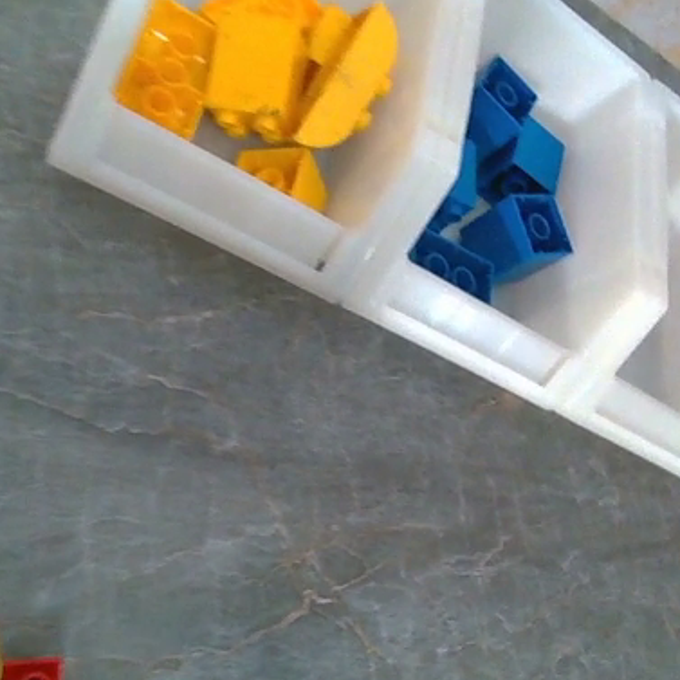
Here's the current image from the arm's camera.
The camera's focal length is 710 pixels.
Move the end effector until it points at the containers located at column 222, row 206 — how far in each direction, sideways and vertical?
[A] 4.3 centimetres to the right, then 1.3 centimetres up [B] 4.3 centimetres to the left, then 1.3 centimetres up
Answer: B
